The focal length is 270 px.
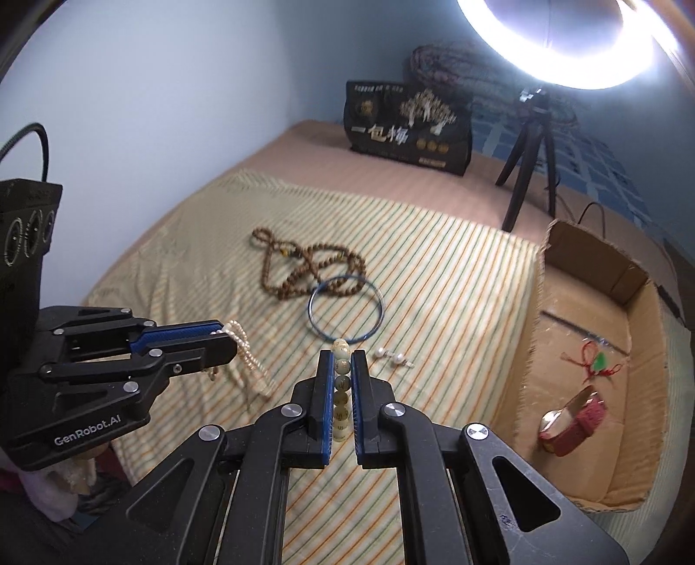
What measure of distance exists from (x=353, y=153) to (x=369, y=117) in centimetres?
8.5

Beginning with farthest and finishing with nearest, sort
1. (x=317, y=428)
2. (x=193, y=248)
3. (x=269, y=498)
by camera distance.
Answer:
(x=193, y=248) → (x=317, y=428) → (x=269, y=498)

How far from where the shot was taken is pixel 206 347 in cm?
12.2

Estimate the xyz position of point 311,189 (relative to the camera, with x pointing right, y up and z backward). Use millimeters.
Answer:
(-46, 152, -386)

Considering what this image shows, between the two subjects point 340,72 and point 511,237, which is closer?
point 511,237

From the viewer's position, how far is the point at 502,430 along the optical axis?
0.132 metres

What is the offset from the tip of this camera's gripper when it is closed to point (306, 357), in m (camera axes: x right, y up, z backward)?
(-0.032, -0.023, -0.097)

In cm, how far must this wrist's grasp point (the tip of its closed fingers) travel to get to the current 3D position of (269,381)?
11.6

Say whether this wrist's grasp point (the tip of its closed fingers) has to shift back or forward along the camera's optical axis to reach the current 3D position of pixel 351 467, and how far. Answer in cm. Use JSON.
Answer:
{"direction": "forward", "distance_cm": 3.4}

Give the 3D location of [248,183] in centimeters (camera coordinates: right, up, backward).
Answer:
(-17.0, 19.2, -44.0)

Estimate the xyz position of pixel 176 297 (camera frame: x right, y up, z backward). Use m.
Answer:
(-0.207, -0.010, -0.289)

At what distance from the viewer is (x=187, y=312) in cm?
27.3

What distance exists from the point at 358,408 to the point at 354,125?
0.492 m

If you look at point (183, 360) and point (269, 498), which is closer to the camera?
point (269, 498)

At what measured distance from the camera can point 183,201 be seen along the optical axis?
44.8 cm

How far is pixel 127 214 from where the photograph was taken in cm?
36.9

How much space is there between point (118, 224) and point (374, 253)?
46.7cm

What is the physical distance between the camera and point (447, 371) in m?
0.200

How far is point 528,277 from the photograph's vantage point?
0.245 m

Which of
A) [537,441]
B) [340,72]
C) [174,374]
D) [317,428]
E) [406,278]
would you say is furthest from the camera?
[340,72]

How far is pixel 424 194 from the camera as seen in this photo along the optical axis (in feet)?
1.191

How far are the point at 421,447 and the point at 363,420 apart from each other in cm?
2.1

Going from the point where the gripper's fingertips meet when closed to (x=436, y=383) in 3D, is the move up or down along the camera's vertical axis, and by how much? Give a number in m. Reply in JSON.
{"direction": "down", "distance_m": 0.039}

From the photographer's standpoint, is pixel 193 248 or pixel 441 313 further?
pixel 193 248

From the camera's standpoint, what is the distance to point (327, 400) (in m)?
0.085

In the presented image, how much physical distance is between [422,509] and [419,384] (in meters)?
0.165

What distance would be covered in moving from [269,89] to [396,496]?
73.3 cm
